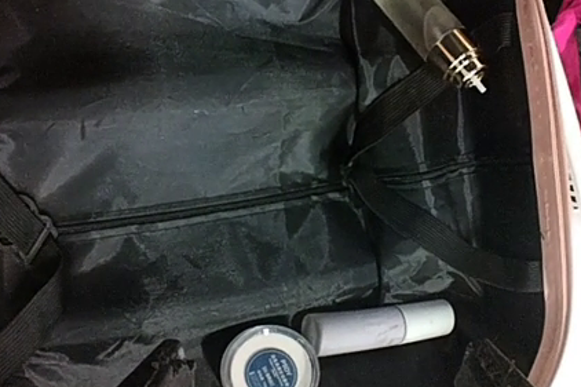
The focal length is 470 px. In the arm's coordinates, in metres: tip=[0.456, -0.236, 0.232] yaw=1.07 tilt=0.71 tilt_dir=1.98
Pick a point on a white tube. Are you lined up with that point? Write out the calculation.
White tube: at (377, 328)
Where the gripper would land, going straight down: (174, 237)
Error right in the image ≈ 0.136 m
Error up in the image ≈ -0.072 m
Image right, in the arm's axes = (cos(yaw), sin(yaw)) = (cos(1.07), sin(1.07)) = (0.480, 0.877)
Image up, in the arm's axes = (-sin(yaw), cos(yaw)) = (-0.877, 0.480)
Move = error right * image right + error up * image up = 0.136 * (0.480, 0.877) + (-0.072) * (-0.877, 0.480) = (0.128, 0.085) m
Goal = tip + move = (0.456, -0.236) + (0.128, 0.085) = (0.584, -0.151) m
Length of the move = sqrt(0.128^2 + 0.085^2) = 0.154 m
Lined up (within 0.02 m)? 0.154 >= 0.02, so no
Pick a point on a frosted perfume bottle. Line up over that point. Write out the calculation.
Frosted perfume bottle: at (432, 29)
Where the gripper would land, going straight down: (174, 237)
Error right in the image ≈ 0.155 m
Error up in the image ≈ 0.135 m
Image right, in the arm's axes = (cos(yaw), sin(yaw)) = (cos(1.07), sin(1.07)) = (0.480, 0.877)
Image up, in the arm's axes = (-sin(yaw), cos(yaw)) = (-0.877, 0.480)
Move = error right * image right + error up * image up = 0.155 * (0.480, 0.877) + 0.135 * (-0.877, 0.480) = (-0.044, 0.201) m
Goal = tip + move = (0.456, -0.236) + (-0.044, 0.201) = (0.412, -0.035) m
Length of the move = sqrt((-0.044)^2 + 0.201^2) = 0.206 m
Lined up already (within 0.02 m)? 0.206 >= 0.02, so no
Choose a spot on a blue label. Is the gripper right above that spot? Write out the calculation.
Blue label: at (270, 369)
Where the gripper would land, going straight down: (174, 237)
Error right in the image ≈ 0.054 m
Error up in the image ≈ -0.088 m
Image right, in the arm's axes = (cos(yaw), sin(yaw)) = (cos(1.07), sin(1.07)) = (0.480, 0.877)
Image up, in the arm's axes = (-sin(yaw), cos(yaw)) = (-0.877, 0.480)
Move = error right * image right + error up * image up = 0.054 * (0.480, 0.877) + (-0.088) * (-0.877, 0.480) = (0.103, 0.005) m
Goal = tip + move = (0.456, -0.236) + (0.103, 0.005) = (0.559, -0.231) m
Length of the move = sqrt(0.103^2 + 0.005^2) = 0.103 m
Lined up (within 0.02 m)? 0.103 >= 0.02, so no
